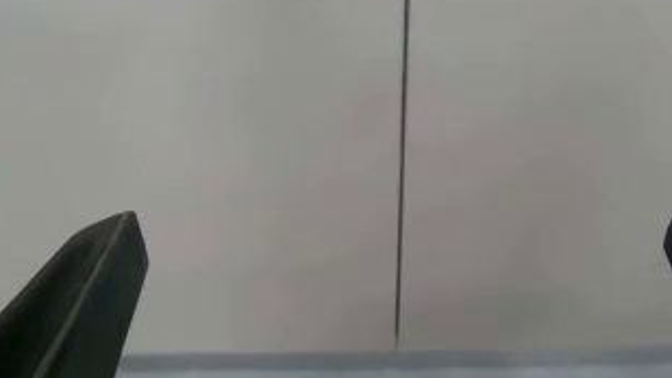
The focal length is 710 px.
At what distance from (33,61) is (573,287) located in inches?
20.64

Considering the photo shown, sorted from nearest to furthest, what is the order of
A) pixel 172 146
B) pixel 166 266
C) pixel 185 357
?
pixel 172 146 → pixel 166 266 → pixel 185 357

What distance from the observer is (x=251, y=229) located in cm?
64.3

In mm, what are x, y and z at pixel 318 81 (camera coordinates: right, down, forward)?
(-12, -77, 531)

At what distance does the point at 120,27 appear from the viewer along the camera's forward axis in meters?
0.502

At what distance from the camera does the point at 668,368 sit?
2.859 ft

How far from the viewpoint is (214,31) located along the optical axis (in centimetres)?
50.3

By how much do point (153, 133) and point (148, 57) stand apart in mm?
70

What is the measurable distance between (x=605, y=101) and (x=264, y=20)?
0.261 metres

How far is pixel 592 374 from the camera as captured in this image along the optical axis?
870 mm

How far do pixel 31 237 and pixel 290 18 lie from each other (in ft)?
1.096

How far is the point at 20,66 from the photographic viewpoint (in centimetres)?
52.5

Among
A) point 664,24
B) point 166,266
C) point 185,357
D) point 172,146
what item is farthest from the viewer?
point 185,357

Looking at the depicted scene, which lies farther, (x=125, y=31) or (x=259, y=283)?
(x=259, y=283)

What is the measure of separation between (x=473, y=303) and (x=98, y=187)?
0.378 metres

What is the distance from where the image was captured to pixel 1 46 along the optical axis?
20.25 inches

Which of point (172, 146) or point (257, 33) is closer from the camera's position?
point (257, 33)

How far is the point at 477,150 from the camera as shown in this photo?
0.574 meters

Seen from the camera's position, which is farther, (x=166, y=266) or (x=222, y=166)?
(x=166, y=266)

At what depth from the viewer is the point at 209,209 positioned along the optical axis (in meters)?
0.625

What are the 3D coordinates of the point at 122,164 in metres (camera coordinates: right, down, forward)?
(-0.174, -0.019, 0.588)

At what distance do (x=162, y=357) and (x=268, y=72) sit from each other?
0.515 meters

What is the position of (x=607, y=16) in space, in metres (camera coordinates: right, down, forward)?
(0.186, -0.117, 0.490)
